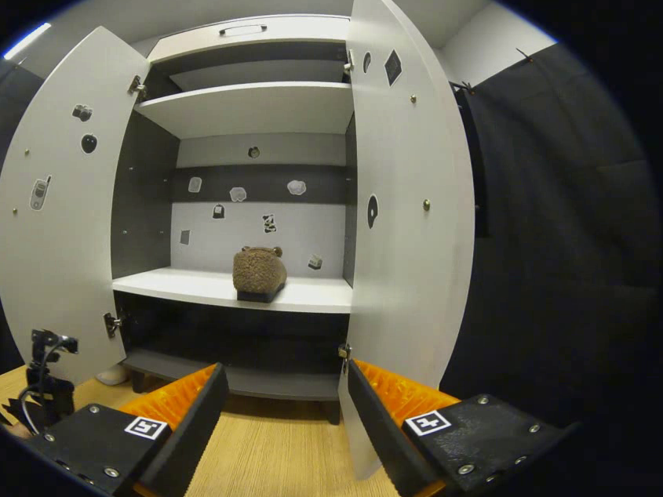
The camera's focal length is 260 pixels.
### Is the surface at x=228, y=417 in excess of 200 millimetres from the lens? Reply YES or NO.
YES.

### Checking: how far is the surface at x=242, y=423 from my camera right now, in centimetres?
Looking through the camera, the surface at x=242, y=423 is about 37 centimetres away.

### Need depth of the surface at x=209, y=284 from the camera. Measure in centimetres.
In camera coordinates, the surface at x=209, y=284 has a depth of 45 centimetres.

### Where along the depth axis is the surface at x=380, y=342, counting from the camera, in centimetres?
The camera is separated from the surface at x=380, y=342 by 23 centimetres.

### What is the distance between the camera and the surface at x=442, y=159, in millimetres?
The depth of the surface at x=442, y=159 is 133 millimetres.

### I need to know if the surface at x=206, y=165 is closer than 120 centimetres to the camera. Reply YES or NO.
YES.

